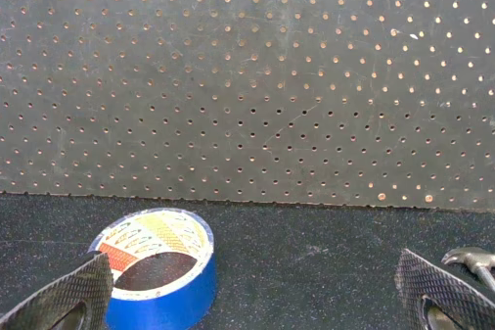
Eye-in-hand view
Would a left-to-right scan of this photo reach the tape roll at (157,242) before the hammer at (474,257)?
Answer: Yes.
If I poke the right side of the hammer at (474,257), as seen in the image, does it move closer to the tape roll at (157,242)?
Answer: Yes.
